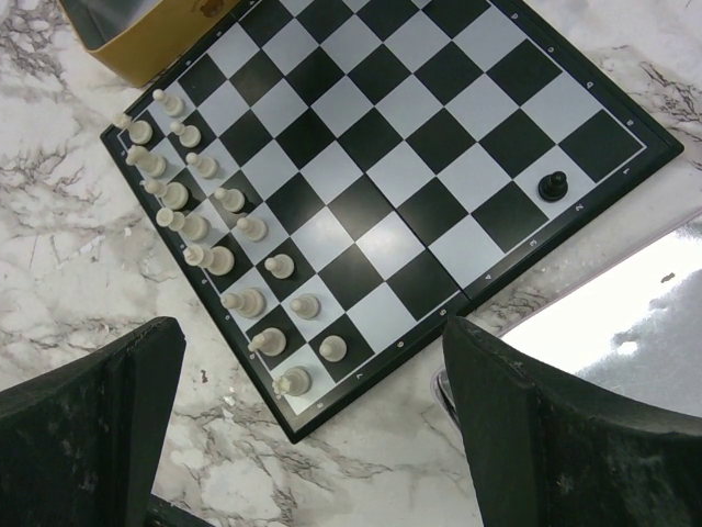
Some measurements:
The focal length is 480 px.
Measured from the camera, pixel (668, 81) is 29 centimeters away.
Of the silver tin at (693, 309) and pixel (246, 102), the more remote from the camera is pixel (246, 102).
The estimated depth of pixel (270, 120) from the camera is 33 centimeters.
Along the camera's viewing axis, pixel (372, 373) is 29 centimeters out.
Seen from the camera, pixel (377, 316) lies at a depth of 29 centimeters.
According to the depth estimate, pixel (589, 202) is 27 centimeters from the camera.
